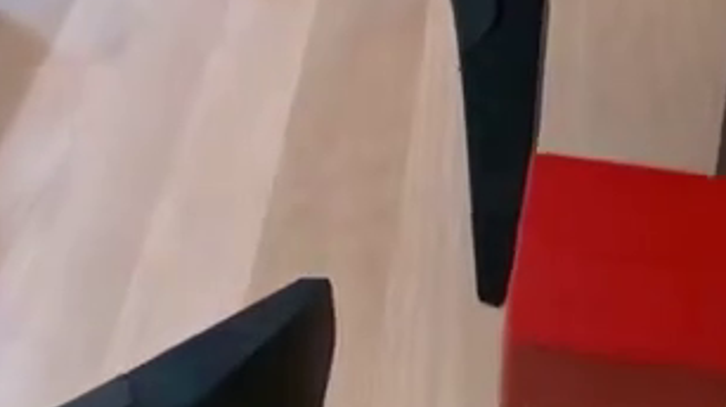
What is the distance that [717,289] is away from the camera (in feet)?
0.291

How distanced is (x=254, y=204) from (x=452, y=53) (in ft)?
0.272

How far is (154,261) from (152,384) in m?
0.193

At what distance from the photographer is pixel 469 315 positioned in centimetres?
20.2

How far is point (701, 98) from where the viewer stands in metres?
0.206

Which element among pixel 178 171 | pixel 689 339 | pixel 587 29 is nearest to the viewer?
pixel 689 339

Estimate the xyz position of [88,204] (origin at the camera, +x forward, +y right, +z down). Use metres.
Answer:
(0.298, -0.097, 0.000)

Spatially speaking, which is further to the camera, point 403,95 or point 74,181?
point 74,181

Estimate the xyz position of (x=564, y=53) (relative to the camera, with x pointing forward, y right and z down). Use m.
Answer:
(0.238, 0.064, -0.048)

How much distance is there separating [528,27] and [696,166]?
4.49 inches

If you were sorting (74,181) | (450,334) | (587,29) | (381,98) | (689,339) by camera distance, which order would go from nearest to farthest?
(689,339)
(450,334)
(587,29)
(381,98)
(74,181)

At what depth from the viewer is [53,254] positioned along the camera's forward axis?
0.953 feet

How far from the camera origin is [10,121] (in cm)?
35.2

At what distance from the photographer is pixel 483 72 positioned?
0.107 m

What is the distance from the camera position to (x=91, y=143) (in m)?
0.320

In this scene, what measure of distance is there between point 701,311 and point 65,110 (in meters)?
0.304

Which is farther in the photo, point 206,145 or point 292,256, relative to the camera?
point 206,145

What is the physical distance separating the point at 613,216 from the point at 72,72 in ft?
1.008

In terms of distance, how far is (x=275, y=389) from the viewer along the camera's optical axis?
0.295ft

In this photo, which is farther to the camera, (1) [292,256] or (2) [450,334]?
(1) [292,256]

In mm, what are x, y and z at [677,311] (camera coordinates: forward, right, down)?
(88, 38, 13)

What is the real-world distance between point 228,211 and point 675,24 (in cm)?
15.6

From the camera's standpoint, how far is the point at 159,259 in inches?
10.44
